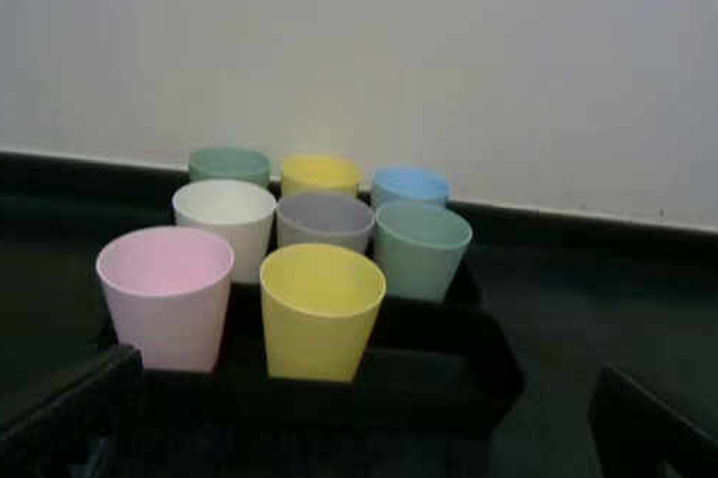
Suppose a bug flipped the camera feed horizontally. Would the pink cup at <164, 266> then show up to the right or left of the grey cup at <321, 217>?
=> right
If the image were mirrored left-to-right, which side would the grey cup at <321, 217> be on relative to the pink cup at <164, 266>, left or right?
=> left
